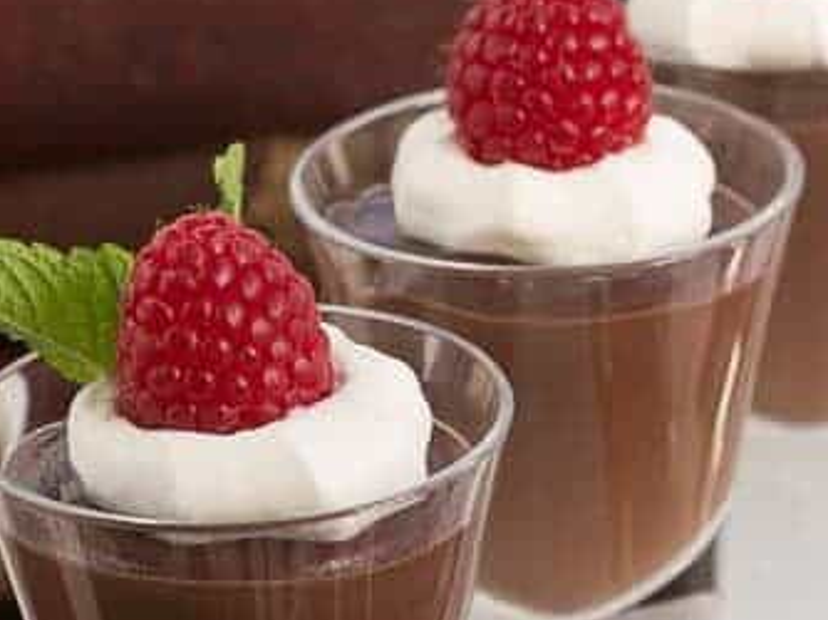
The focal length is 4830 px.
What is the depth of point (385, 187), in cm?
54.9
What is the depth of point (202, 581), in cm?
46.8
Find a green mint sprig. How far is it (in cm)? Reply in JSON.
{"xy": [55, 286], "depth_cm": 48.7}
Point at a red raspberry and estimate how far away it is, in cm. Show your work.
Pixel: (219, 331)
Edge pixels: (169, 226), (261, 425)
Size in pixels = sqrt((261 - 169)**2 + (425 - 226)**2) = 219 px
Actual size ~ 2.1 cm
Distance = focal length * actual size / size in pixels = 4830 * 2.1 / 219 = 46.3 cm
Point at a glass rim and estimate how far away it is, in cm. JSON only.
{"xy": [249, 527], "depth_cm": 46.3}
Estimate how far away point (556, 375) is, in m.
0.52
